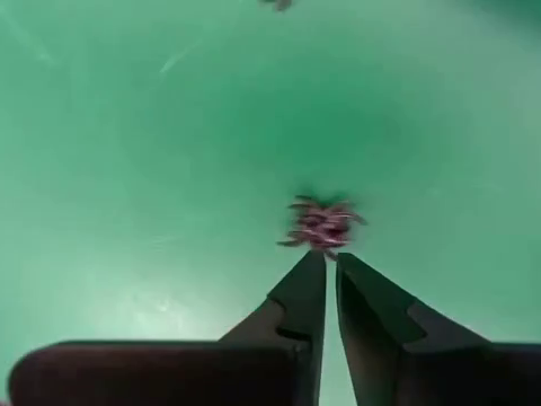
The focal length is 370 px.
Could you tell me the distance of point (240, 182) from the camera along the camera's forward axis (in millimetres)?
145

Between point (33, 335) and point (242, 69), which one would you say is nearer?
point (242, 69)

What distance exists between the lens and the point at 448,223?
141 mm

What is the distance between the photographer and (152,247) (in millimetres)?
162

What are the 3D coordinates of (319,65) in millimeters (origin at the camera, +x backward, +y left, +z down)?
(-124, -17, -47)

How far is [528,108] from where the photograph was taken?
12.1cm

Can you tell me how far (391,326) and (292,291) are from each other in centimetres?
2.3

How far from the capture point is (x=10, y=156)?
15.1 cm

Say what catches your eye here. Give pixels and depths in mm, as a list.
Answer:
- black spider-like trinket (321, 223): 147 mm

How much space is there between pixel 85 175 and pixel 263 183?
0.072m

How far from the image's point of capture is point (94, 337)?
18.5cm

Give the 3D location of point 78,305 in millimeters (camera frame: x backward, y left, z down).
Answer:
(-177, 90, 48)

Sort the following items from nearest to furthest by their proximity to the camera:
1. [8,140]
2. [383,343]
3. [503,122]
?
[383,343] < [503,122] < [8,140]

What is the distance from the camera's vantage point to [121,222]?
15.9 cm

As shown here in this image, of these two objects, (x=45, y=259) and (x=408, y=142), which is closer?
(x=408, y=142)

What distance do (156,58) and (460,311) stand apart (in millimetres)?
160

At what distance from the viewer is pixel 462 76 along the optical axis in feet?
0.392

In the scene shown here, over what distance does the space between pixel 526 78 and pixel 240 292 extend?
139 mm
